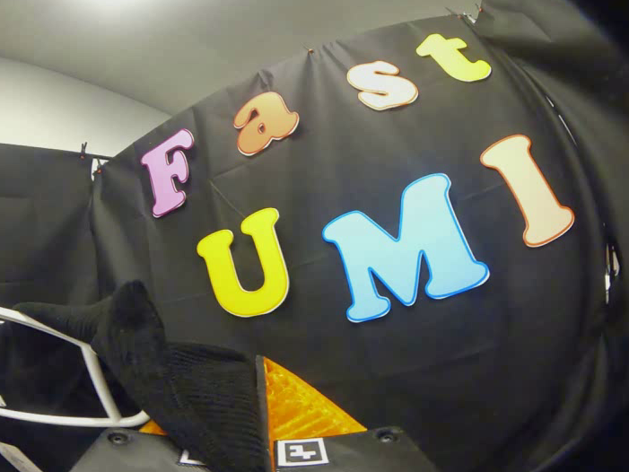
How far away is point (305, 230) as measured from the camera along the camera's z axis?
754 mm

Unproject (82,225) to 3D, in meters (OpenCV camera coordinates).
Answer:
(-1.006, -0.054, 0.963)

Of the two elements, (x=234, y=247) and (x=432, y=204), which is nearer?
(x=432, y=204)

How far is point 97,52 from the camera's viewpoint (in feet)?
4.624

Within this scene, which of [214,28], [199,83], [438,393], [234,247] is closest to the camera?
[438,393]

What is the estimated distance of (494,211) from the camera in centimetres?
57.1

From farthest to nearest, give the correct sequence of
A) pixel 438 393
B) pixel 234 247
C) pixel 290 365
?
pixel 234 247 > pixel 290 365 > pixel 438 393

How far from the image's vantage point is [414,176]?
66.5 centimetres

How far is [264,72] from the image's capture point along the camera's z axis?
0.923 metres

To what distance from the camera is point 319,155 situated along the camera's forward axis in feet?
2.553

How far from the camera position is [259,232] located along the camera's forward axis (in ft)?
2.636

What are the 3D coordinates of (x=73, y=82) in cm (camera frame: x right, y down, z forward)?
(-212.6, -169.6, 157.6)

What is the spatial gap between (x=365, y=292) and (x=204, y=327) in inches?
20.05

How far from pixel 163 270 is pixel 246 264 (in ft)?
1.133

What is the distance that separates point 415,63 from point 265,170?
0.644 meters

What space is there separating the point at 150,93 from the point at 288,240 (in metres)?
2.593

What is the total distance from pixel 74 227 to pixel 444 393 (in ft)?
4.896

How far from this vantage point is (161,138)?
993 millimetres

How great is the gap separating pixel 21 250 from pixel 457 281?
161.6cm

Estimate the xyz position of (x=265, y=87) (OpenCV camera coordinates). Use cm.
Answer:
(-15.0, -61.2, 90.5)

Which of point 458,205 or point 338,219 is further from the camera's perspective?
point 338,219

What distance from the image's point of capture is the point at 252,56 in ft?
6.580
